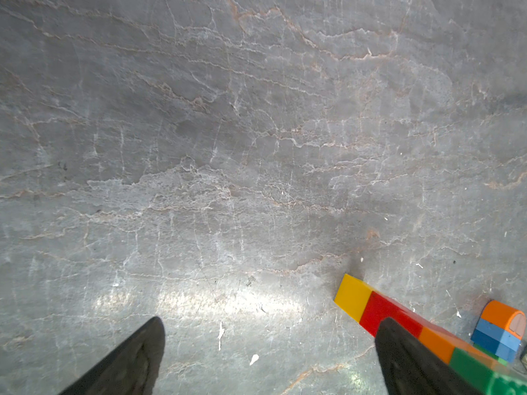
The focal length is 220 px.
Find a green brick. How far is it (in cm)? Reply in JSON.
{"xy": [499, 381], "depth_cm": 11.4}
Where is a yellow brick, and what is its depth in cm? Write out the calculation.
Pixel: (354, 291)
Opposite edges: (337, 291), (366, 304)
Size in the image = √((366 − 337)² + (304 − 291)²) = 32 px
True size ≈ 3.3 cm
Depth = focal length × true size / size in the image = 220 × 3.3 / 32 = 22.7 cm
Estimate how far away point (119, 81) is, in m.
0.148
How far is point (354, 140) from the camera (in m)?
0.225
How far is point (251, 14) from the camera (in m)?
0.174
